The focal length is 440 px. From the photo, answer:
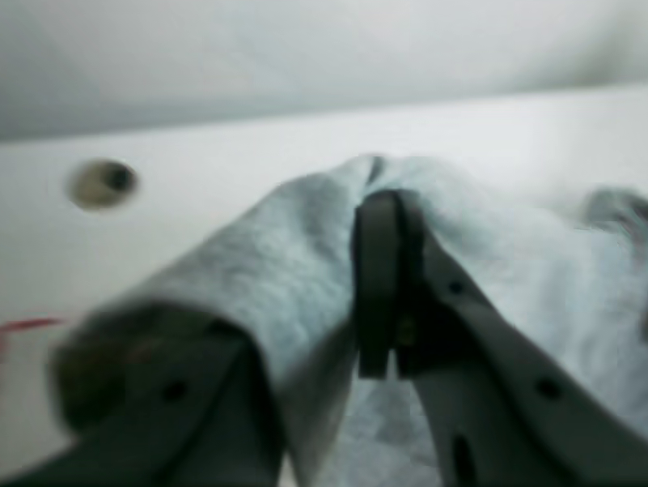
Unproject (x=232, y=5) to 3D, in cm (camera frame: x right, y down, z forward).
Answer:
(-9.3, -24.6, 46.6)

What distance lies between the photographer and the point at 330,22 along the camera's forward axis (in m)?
0.49

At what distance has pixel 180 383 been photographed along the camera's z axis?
7.2 centimetres

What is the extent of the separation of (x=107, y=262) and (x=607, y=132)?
58.8cm

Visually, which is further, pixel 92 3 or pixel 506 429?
pixel 92 3

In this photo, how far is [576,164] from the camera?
49.3cm

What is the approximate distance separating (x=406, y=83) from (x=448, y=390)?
53.5 cm

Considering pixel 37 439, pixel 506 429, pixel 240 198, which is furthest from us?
pixel 240 198

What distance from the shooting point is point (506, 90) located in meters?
0.58

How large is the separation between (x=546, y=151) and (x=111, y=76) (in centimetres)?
50.7

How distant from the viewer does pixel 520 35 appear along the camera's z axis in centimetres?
52.2

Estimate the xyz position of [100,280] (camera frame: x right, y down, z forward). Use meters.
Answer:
(-0.198, 0.033, 0.415)

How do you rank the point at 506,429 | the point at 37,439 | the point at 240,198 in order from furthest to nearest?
the point at 240,198 > the point at 37,439 > the point at 506,429

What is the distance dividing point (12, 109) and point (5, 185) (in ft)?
0.35

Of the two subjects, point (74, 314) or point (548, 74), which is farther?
point (548, 74)

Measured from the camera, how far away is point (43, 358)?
0.38 meters

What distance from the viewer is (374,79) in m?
0.55

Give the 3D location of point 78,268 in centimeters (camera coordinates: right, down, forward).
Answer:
(-22.0, 2.3, 42.1)

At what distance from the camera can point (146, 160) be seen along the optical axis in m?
0.49

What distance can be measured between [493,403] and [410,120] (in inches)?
19.98

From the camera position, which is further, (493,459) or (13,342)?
(13,342)

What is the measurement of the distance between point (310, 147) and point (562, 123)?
1.058 feet

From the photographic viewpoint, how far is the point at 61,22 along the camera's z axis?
1.518 ft
